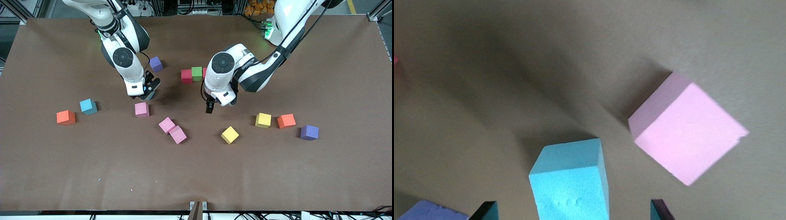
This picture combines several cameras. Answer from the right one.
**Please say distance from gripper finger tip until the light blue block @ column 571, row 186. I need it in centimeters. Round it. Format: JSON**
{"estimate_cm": 5}

